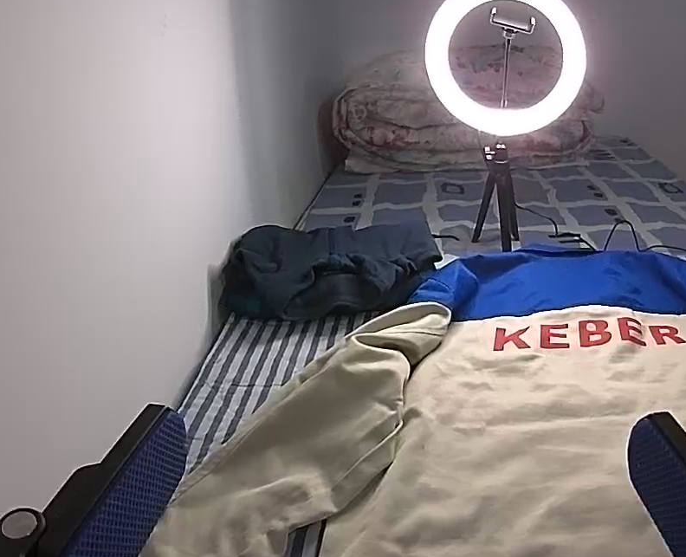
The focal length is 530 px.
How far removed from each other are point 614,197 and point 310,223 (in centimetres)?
71.1

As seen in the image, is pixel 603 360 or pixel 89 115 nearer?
pixel 89 115

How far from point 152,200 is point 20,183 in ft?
0.741

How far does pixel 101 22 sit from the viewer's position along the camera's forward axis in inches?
19.03

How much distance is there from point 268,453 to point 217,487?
0.059m

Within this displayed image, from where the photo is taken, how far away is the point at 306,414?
0.514m

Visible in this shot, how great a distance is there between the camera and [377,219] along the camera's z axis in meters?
1.132

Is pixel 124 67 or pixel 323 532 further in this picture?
pixel 124 67

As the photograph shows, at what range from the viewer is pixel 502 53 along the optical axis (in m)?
0.787

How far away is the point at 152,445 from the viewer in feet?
0.327

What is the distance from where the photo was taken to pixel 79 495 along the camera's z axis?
3.15 inches

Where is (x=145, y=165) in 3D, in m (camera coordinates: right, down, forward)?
(-0.235, -0.131, 0.594)

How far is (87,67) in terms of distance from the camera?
470 mm

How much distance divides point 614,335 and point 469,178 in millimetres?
822

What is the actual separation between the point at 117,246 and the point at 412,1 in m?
1.614

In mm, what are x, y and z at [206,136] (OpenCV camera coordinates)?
(-205, -207, 760)

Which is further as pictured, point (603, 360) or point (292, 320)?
point (292, 320)

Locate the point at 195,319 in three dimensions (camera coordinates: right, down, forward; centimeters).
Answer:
(-20.1, 5.5, 71.3)

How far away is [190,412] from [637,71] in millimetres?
1946

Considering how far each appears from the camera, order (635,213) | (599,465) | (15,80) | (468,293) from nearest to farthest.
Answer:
(15,80) < (599,465) < (468,293) < (635,213)

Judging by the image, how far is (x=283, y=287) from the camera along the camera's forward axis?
0.752 m

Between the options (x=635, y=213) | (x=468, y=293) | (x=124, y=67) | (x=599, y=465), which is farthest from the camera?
(x=635, y=213)

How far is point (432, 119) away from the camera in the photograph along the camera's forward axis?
1367mm
